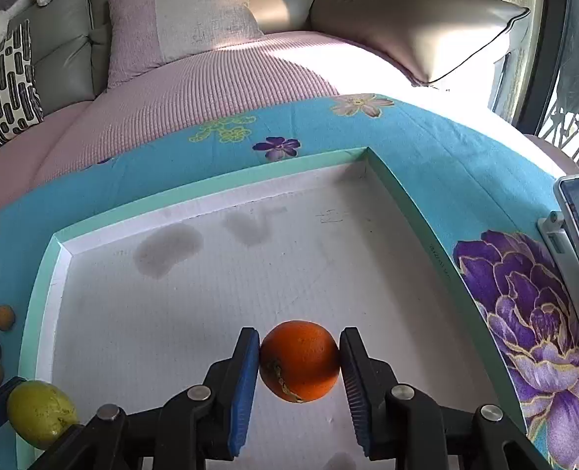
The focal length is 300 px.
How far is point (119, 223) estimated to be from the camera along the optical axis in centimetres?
23.0

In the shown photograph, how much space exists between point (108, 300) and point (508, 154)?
0.412 m

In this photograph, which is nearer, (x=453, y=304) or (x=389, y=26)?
(x=453, y=304)

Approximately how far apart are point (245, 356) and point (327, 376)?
3.7cm

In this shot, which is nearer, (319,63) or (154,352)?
(154,352)

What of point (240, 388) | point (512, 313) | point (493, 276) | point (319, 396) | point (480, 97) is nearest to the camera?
point (240, 388)

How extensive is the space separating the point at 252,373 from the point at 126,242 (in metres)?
0.193

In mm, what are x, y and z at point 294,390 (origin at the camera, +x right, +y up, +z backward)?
(2, -62, -110)

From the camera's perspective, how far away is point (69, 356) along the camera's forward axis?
17.0 centimetres

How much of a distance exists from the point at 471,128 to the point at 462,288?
0.252 m

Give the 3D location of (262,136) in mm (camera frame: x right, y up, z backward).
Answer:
(-29, 109, -321)

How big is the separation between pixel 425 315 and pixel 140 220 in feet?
0.747

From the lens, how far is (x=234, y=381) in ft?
0.269

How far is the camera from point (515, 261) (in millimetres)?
179

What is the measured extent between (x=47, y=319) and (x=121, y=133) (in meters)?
0.323

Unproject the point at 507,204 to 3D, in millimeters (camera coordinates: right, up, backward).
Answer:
(192, 31, -217)

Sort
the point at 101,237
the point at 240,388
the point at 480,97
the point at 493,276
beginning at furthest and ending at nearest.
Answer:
the point at 480,97 → the point at 101,237 → the point at 493,276 → the point at 240,388

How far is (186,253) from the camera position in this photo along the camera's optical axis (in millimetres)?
221

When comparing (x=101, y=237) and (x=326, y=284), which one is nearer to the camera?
(x=326, y=284)

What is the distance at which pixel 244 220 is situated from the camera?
236 mm

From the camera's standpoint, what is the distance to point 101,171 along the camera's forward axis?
0.330 metres

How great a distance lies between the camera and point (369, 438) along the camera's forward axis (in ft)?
0.205

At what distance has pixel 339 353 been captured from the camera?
0.380ft
